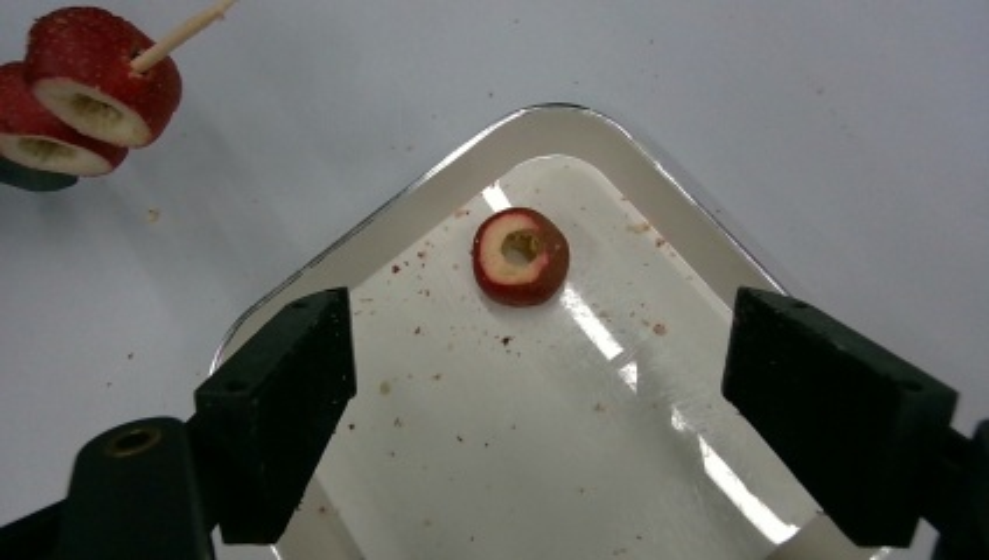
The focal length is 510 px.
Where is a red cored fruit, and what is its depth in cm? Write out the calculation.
Position in the image: (521, 255)
Endpoints: (520, 208), (520, 304)
Size in the image = 304 − 208 = 96 px
Physical size ≈ 2.8 cm
Distance from the camera = focal length × physical size / size in the image = 510 × 2.8 / 96 = 14.9 cm
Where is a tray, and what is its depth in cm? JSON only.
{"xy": [544, 437], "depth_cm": 14.7}
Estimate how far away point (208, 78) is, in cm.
20.2
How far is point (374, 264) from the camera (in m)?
0.165
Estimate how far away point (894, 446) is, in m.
0.063
